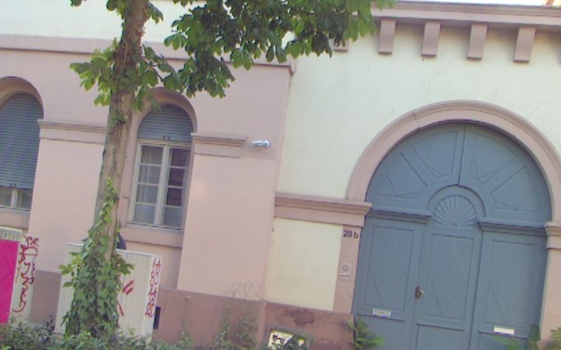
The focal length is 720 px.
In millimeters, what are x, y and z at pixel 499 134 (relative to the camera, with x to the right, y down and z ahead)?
(3301, -561, 11366)

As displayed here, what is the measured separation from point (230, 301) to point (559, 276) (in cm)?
484

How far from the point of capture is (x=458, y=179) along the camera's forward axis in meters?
11.4

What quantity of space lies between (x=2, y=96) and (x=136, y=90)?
7585 mm

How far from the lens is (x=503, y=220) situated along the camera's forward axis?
36.6 feet

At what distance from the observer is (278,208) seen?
1146cm

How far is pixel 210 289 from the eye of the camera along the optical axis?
36.3 feet

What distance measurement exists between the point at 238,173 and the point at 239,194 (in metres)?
0.32

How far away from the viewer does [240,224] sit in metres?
11.1

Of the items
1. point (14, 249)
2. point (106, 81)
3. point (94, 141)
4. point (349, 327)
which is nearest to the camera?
point (106, 81)

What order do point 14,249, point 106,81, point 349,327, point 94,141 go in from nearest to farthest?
point 106,81
point 14,249
point 349,327
point 94,141

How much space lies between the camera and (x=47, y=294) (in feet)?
37.3

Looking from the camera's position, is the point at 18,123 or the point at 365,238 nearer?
the point at 365,238

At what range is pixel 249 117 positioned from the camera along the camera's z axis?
11.4m

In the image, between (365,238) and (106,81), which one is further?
(365,238)

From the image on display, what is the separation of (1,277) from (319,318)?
5.30 meters

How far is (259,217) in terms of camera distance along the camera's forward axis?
11.1 m

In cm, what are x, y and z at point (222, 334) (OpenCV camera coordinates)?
(-90, 234, 1080)

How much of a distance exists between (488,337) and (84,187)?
674 centimetres

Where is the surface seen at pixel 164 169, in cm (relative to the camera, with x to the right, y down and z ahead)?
(-194, -9, 1197)

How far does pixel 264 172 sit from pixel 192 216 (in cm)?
131

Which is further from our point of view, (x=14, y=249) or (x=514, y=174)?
(x=514, y=174)

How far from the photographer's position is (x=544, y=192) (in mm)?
11135
